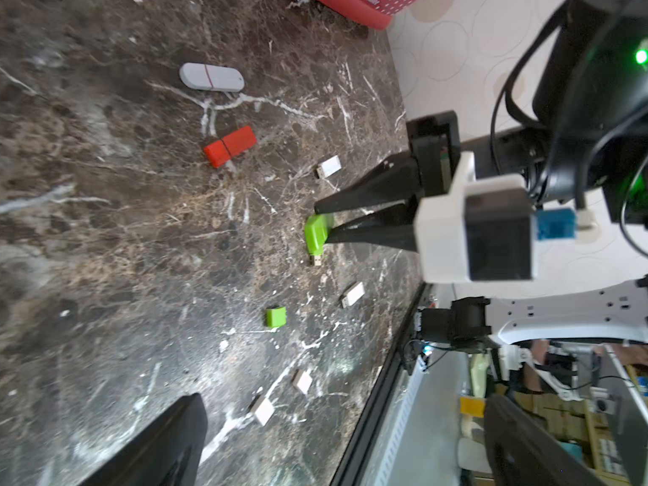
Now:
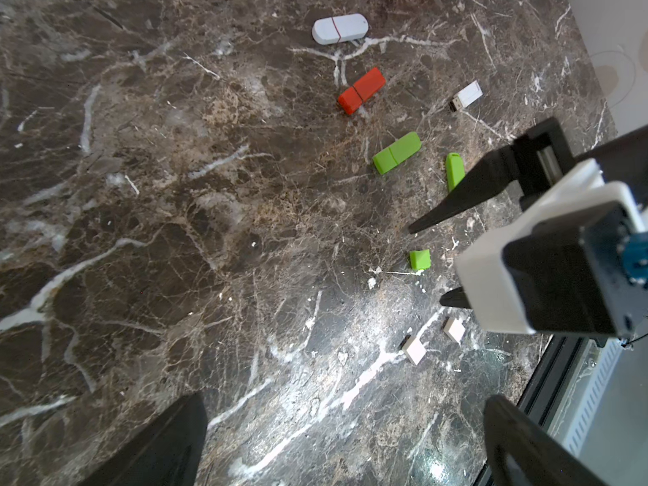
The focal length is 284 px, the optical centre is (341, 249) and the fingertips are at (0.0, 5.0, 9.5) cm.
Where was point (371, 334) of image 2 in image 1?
[217, 402]
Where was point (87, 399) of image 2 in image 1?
out of view
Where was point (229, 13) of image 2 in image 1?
[63, 18]
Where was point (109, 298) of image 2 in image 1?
out of view
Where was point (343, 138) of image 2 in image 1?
[205, 191]
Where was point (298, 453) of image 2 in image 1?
out of view
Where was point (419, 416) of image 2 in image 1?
[262, 477]
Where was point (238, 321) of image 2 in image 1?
[24, 421]
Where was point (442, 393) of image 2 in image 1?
[287, 447]
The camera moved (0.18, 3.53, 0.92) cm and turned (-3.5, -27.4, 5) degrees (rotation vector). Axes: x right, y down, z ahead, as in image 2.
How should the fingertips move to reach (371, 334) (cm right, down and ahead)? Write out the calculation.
In image 1: (217, 402)
Lens distortion: small, but non-square pixels can throw off triangulation
Depth ≈ 24.4 cm
Right of the camera ≈ 2.6 cm
Down from the camera ≈ 6.8 cm
From the fingertips = (right, down, depth) - fingertips = (2.6, 6.8, 24.4) - (0.0, 5.0, 9.5) = (2.6, 1.8, 14.9) cm
Between the fingers? no
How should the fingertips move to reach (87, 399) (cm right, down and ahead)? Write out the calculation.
In image 1: out of view, so can't triangulate
Depth ≈ 15.6 cm
Right of the camera ≈ -14.0 cm
Down from the camera ≈ 7.7 cm
From the fingertips = (right, down, depth) - fingertips = (-14.0, 7.7, 15.6) - (0.0, 5.0, 9.5) = (-14.0, 2.7, 6.1) cm
Between the fingers? no
